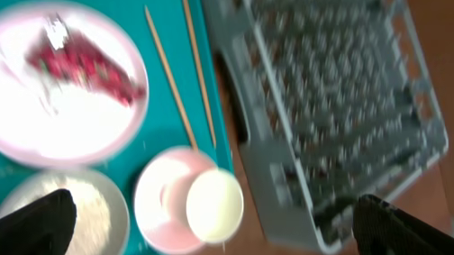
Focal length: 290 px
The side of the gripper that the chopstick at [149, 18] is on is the left.
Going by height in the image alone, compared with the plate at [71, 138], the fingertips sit lower.
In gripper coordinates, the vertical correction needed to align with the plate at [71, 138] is 4.4 inches down.
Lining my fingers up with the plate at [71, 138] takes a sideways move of 6.5 inches to the left.
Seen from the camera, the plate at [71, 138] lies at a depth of 13.1 inches.
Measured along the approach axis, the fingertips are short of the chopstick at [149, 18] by 13.9 inches.
